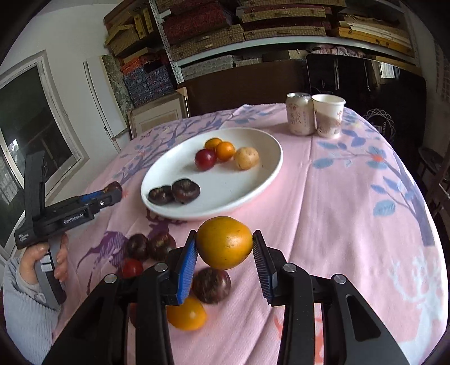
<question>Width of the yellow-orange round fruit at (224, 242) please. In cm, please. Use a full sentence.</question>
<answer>The real-world width of the yellow-orange round fruit at (224, 242) is close to 3.5 cm.</answer>
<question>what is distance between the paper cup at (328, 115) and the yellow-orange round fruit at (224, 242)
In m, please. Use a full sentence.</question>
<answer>distance from the paper cup at (328, 115) to the yellow-orange round fruit at (224, 242) is roughly 0.323 m</answer>
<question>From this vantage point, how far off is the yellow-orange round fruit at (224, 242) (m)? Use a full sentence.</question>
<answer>Relative to the camera, the yellow-orange round fruit at (224, 242) sits at a depth of 0.098 m.</answer>
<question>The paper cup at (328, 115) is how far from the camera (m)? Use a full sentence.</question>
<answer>From where the picture was taken, the paper cup at (328, 115) is about 0.275 m away.</answer>
